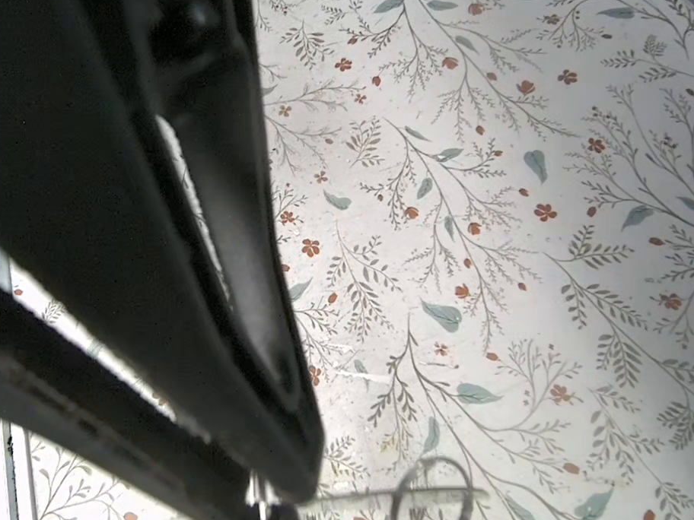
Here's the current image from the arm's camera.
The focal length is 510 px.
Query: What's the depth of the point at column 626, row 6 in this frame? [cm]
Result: Its depth is about 55.6 cm.
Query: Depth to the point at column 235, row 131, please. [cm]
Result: Depth: 8.6 cm.
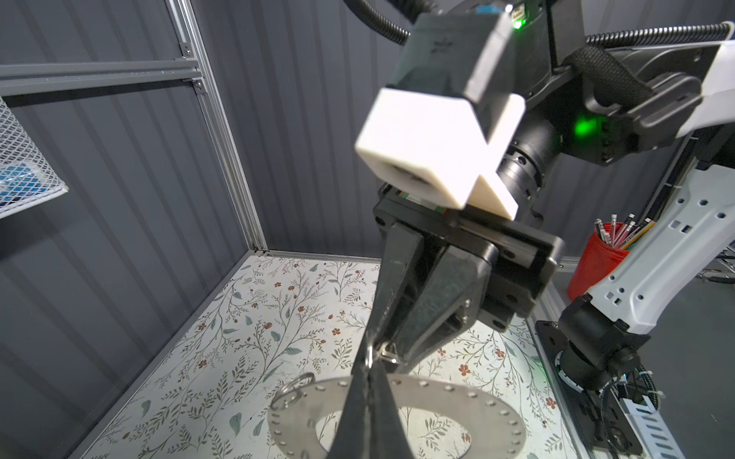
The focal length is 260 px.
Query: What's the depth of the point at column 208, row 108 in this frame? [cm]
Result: Its depth is about 60.6 cm.
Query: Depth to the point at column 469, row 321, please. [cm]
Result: Depth: 15.6 cm.
